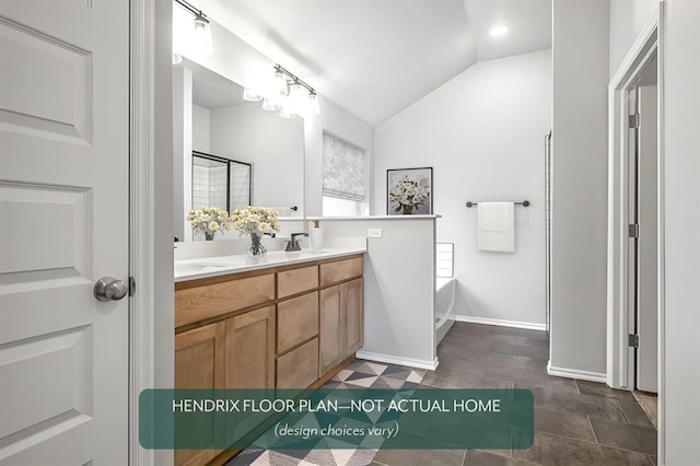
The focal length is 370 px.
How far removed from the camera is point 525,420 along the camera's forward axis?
2064mm

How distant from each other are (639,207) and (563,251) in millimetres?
541

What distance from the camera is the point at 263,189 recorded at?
281 cm

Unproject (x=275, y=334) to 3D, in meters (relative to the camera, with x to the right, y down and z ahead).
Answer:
(-0.39, 0.53, 1.93)

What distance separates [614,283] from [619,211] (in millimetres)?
480

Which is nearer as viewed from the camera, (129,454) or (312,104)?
(129,454)

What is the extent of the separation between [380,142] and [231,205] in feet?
8.76

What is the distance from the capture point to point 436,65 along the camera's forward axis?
3.88 meters

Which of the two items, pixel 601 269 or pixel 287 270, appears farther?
pixel 601 269

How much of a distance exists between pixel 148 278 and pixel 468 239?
12.1ft

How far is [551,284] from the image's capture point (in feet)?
9.09

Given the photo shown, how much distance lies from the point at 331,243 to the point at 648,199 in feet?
7.31

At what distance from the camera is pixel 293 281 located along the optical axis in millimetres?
2090

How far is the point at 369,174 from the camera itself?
4.62m

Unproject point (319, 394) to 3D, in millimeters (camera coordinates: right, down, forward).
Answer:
(-192, 1031, 2348)

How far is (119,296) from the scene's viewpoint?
3.44ft

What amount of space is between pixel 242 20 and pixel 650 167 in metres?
2.82

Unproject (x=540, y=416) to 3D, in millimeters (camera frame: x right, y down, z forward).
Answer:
(1099, 1055, 2115)

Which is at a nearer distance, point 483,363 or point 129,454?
point 129,454

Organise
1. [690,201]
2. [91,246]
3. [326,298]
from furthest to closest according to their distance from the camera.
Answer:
[326,298], [690,201], [91,246]

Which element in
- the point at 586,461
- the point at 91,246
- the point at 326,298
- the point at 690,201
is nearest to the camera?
the point at 91,246

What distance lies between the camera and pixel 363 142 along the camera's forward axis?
14.5 ft

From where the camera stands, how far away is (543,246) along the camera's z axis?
3.89m
